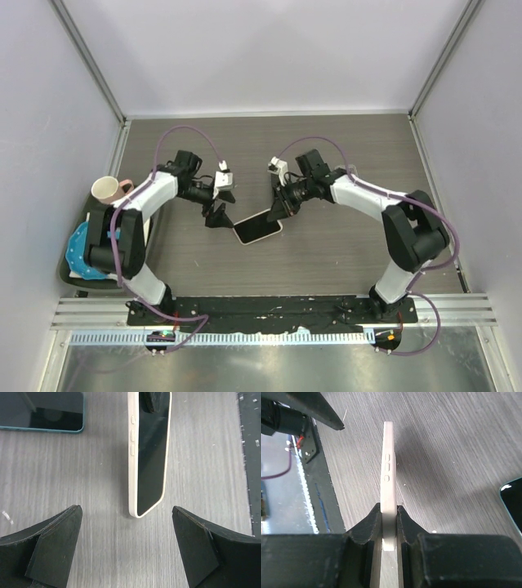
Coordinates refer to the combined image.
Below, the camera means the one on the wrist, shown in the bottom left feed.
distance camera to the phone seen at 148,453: 0.174 m
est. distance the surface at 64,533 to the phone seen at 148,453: 0.115 m
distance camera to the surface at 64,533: 0.109 m
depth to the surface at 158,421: 0.172 m
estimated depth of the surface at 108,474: 0.243 m
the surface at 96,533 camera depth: 0.227 m
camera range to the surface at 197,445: 0.274 m
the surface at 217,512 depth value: 0.260 m
